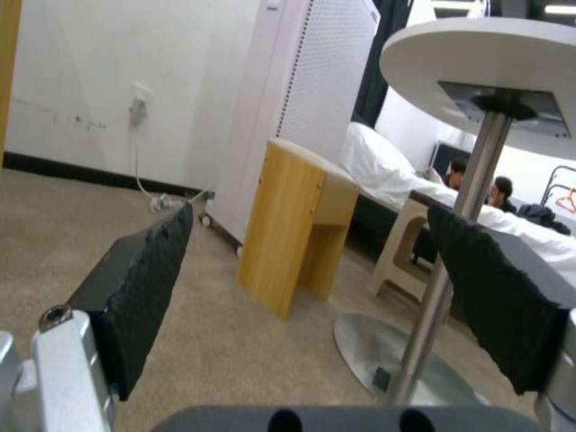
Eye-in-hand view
**Question:** Is it the surface at (136, 86) or the surface at (338, 336) that's farther from the camera?
**Answer:** The surface at (136, 86) is further away.

**Question:** I wonder if the surface at (417, 186) is further away from the camera than the surface at (270, 100). Yes or no?
**Answer:** Yes.

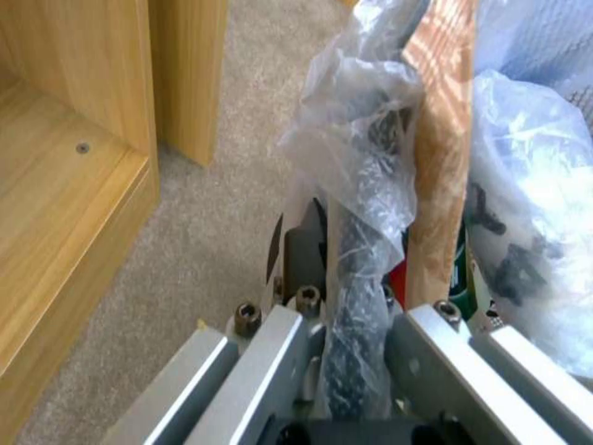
**Question:** Is it the surface at (146, 426) or the surface at (93, 79) that's farther from the camera?
**Answer:** The surface at (93, 79) is further away.

**Question:** I wonder if the surface at (82, 239) is further away from the camera than the surface at (441, 47). Yes or no?
**Answer:** Yes.

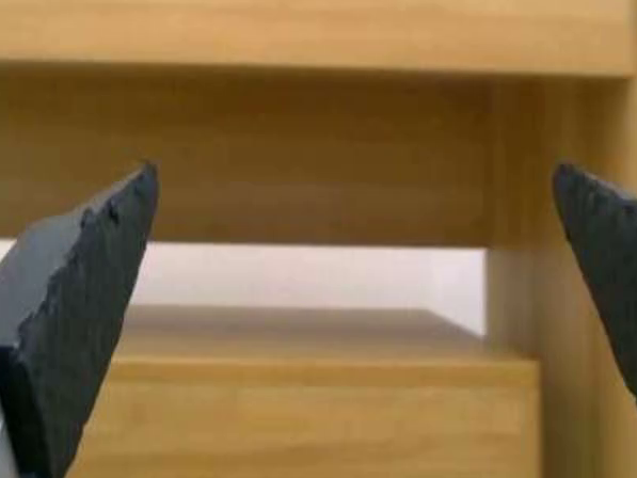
**Question:** Is it the surface at (343, 34) or the surface at (544, 150) that's farther from the camera?
**Answer:** The surface at (544, 150) is further away.

